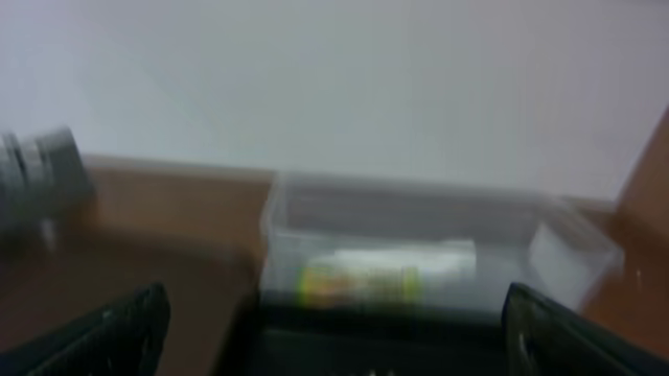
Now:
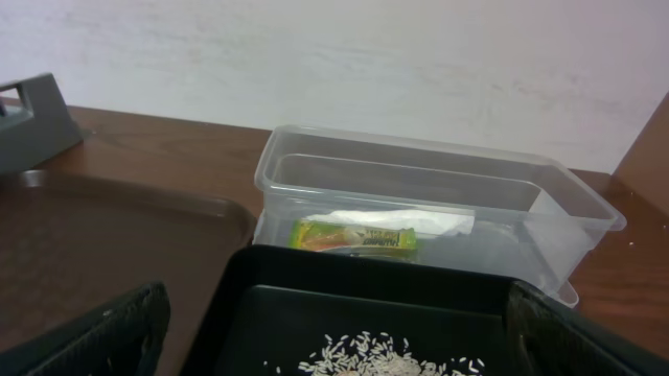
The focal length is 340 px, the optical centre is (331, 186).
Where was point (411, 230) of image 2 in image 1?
[414, 268]
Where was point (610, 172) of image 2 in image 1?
[613, 199]
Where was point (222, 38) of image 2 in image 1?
[228, 88]
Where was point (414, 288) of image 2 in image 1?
[420, 328]
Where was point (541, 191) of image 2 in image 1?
[541, 226]
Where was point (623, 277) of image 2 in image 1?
[634, 309]
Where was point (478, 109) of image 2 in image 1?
[475, 144]
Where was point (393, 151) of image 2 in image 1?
[394, 191]
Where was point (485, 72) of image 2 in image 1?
[480, 110]
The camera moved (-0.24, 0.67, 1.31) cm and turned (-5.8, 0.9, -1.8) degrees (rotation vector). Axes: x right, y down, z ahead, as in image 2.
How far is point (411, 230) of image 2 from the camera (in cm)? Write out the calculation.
Match in image 1: (414, 268)
Lens distortion: small
Without the rotation = (414, 268) rotated by (5.8, -0.9, 1.8) degrees = (405, 235)
Shift in x = 405 − 411 = -6 px, too small to triangulate
Estimated depth ≈ 32.0 cm
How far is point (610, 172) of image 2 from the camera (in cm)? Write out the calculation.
Match in image 1: (613, 199)
Lens distortion: small
Without the rotation = (613, 199) rotated by (5.8, -0.9, 1.8) degrees = (604, 173)
Shift in x = 604 − 610 = -6 px, too small to triangulate
Estimated depth ≈ 64.6 cm
